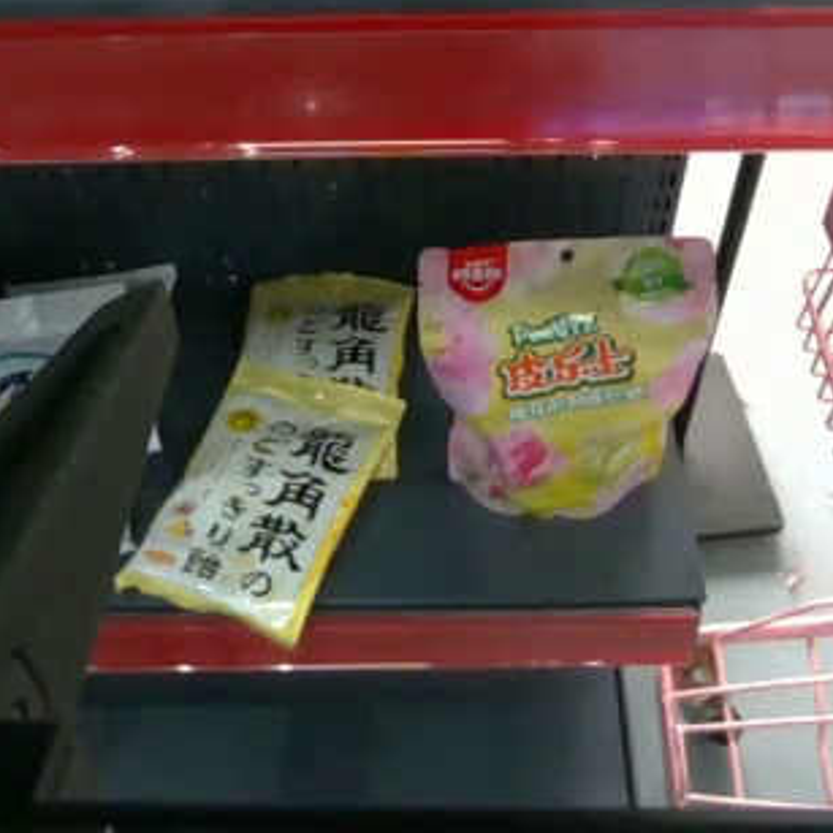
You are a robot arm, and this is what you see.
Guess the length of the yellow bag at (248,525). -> Around 7.1 inches.
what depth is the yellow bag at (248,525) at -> Around 22.9 inches.
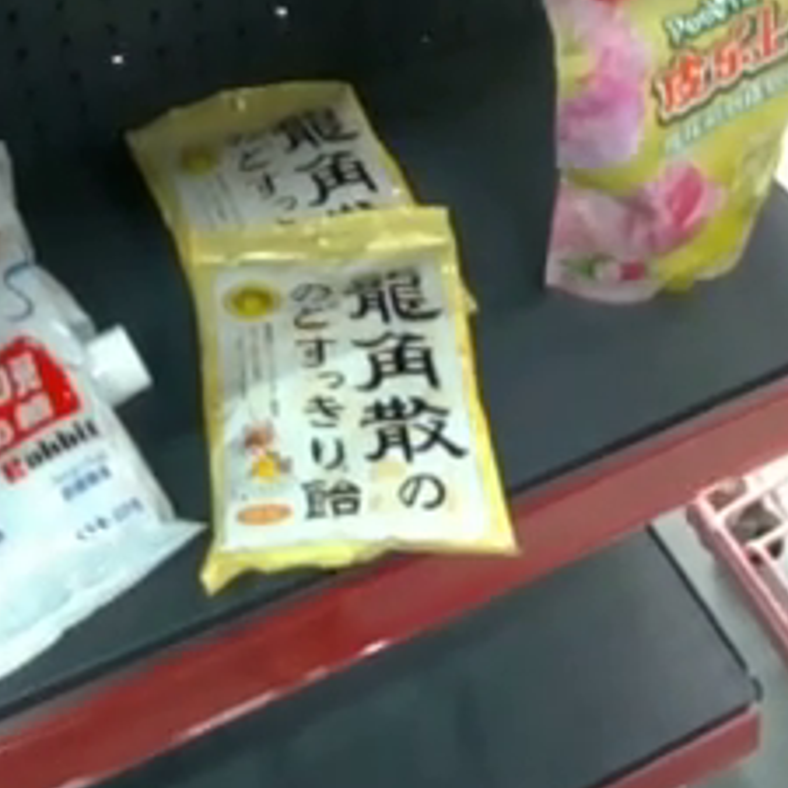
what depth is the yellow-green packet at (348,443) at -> Around 19.9 inches.
